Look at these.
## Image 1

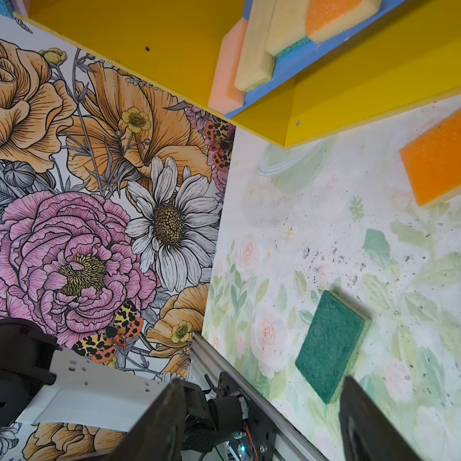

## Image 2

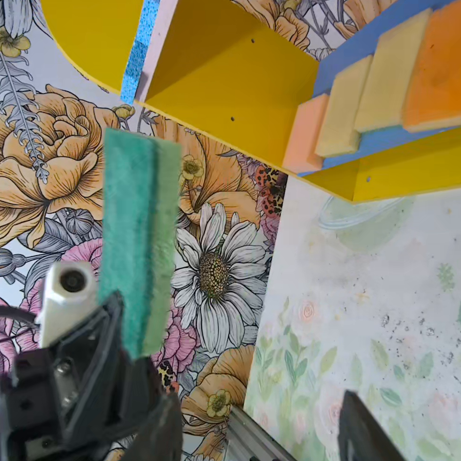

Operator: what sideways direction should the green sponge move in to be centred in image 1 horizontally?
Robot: left
